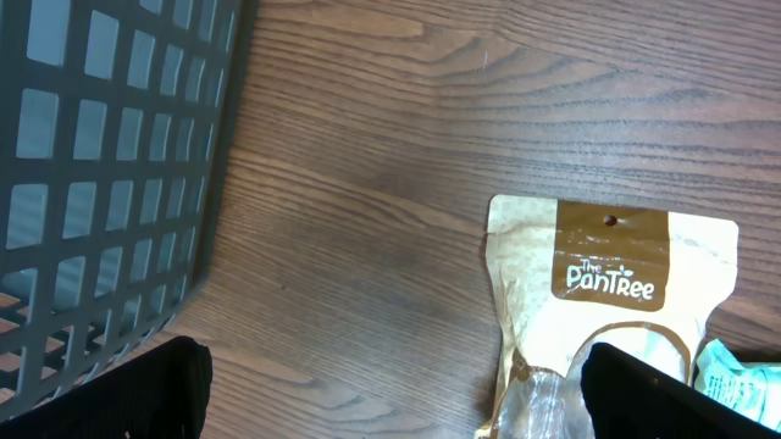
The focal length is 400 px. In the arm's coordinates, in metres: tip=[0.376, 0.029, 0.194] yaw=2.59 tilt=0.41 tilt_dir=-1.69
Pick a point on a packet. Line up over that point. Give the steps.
Packet: at (614, 274)
Where the gripper would land: (440, 244)
Error right in the image ≈ 0.111 m
Error up in the image ≈ -0.011 m
Image right, in the arm's axes = (cos(yaw), sin(yaw)) = (cos(2.59), sin(2.59)) = (-0.852, 0.524)
Image up, in the arm's axes = (-sin(yaw), cos(yaw)) = (-0.524, -0.852)
Move = error right * image right + error up * image up = 0.111 * (-0.852, 0.524) + (-0.011) * (-0.524, -0.852) = (-0.089, 0.068) m
Goal = tip + move = (0.376, 0.029) + (-0.089, 0.068) = (0.287, 0.097) m
Length of the move = sqrt((-0.089)^2 + 0.068^2) = 0.112 m
Lined up already (within 0.02 m)? 0.112 >= 0.02, so no
